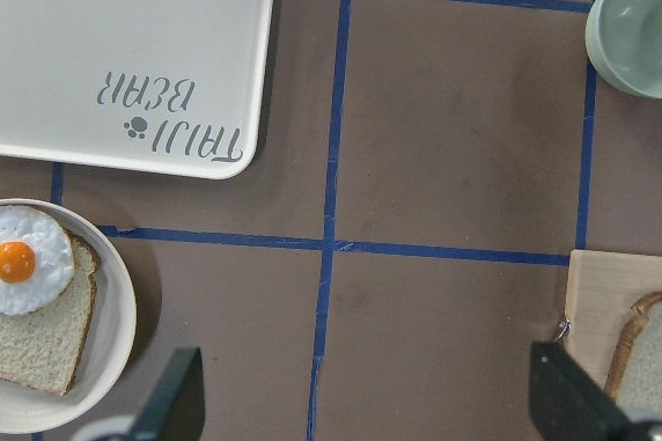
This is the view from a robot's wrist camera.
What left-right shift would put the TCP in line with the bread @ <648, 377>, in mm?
right by 280 millimetres
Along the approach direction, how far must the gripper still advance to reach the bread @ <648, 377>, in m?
approx. 0.304 metres
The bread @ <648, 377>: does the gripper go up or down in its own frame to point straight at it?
down
